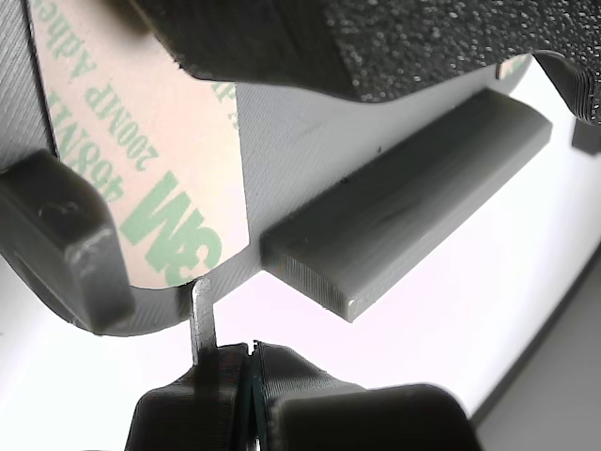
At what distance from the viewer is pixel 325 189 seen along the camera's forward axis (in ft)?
0.417

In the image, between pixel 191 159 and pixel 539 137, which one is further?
pixel 539 137

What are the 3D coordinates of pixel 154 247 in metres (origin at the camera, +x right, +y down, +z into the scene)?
(-0.024, 0.001, 0.095)

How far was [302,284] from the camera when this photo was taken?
116mm

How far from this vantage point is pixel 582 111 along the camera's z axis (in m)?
0.083

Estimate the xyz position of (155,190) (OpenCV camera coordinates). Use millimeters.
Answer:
(-23, -7, 91)

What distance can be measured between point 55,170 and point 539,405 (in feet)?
2.458

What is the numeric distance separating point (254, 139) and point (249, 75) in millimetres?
38

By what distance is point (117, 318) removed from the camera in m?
0.067

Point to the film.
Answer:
[178, 188]

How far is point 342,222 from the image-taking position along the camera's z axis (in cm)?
12.1

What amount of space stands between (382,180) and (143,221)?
0.057 m

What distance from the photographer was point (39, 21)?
6.4cm

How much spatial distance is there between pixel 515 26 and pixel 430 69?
0.42 inches

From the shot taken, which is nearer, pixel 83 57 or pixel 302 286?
pixel 83 57

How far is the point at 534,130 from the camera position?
154 millimetres

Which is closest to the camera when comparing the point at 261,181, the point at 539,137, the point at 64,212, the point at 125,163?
the point at 64,212

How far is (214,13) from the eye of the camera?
59 mm
